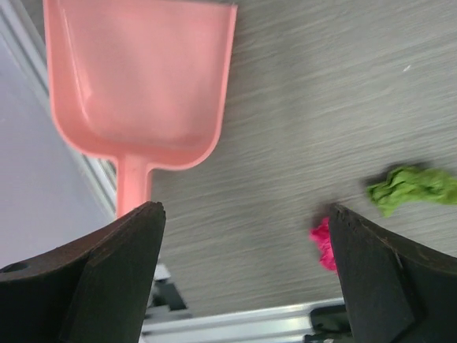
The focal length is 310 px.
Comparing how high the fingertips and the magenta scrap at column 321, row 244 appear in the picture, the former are higher.
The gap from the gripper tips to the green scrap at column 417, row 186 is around 0.166 meters.
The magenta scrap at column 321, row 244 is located 0.153 meters from the end effector's fingertips.
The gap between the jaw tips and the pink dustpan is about 0.166 meters.
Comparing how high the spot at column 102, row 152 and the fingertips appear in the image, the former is higher.
